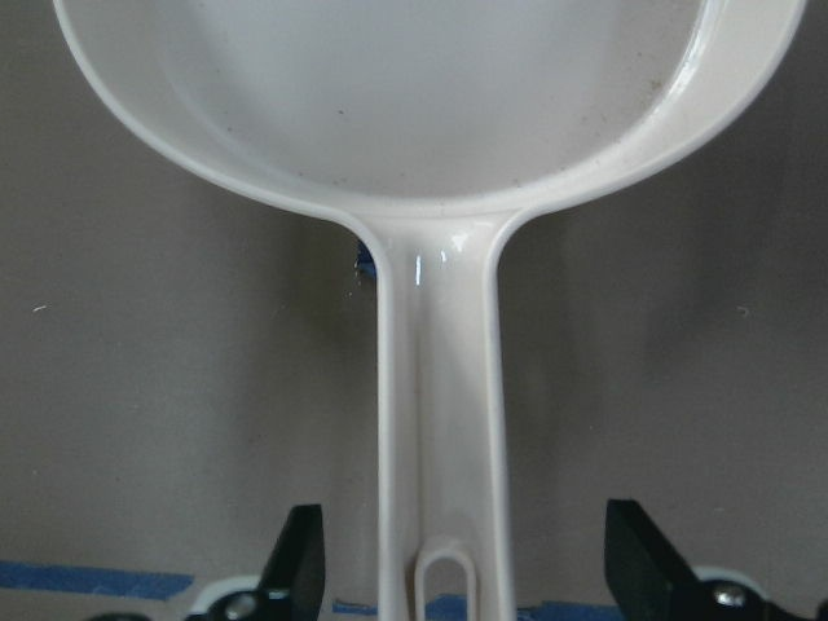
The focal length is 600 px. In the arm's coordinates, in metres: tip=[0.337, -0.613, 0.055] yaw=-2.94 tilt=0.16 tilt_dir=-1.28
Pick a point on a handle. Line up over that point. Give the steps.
Handle: at (444, 501)
Spot straight below the gripper: (460, 527)
Offset right in the image ~ -0.004 m
Offset up in the image ~ 0.008 m
Image right, in the arm's axes = (cos(yaw), sin(yaw)) = (cos(-2.94), sin(-2.94)) = (-0.980, -0.200)
Image up, in the arm's axes = (-sin(yaw), cos(yaw)) = (0.200, -0.980)
Move = offset right * image right + offset up * image up = -0.004 * (-0.980, -0.200) + 0.008 * (0.200, -0.980) = (0.006, -0.007) m
New position = tip + move = (0.337, -0.613) + (0.006, -0.007) = (0.343, -0.620) m
Distance to move = sqrt(0.006**2 + (-0.007)**2) = 0.009 m
Lined up before moving (within 0.02 m)? 0.009 < 0.02, so yes
